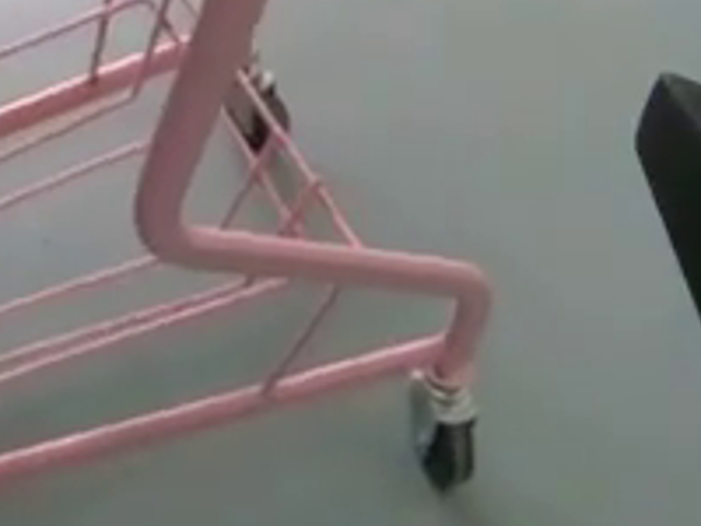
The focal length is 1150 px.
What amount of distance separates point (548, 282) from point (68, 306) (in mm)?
446

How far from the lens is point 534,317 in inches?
43.81

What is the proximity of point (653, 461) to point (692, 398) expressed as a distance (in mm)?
80

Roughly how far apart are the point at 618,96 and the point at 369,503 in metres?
0.561

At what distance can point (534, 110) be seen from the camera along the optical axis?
4.138 ft

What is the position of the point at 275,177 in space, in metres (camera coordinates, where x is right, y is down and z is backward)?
(-0.074, -0.083, -1.128)

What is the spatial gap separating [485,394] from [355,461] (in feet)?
0.451

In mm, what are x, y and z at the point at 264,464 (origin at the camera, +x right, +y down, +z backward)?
(-73, 165, -974)

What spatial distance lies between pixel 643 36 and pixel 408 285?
0.681m

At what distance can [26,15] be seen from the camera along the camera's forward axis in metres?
1.217

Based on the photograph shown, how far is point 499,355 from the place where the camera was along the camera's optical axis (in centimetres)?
108.3

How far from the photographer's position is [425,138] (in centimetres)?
120.9

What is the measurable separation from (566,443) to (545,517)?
0.074m

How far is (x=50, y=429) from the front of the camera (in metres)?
0.936

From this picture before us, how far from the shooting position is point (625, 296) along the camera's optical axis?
1.150m

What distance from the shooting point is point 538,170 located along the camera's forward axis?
121.8cm

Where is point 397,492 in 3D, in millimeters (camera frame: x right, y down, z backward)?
(33, 185, -989)

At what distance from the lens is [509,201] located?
46.71 inches
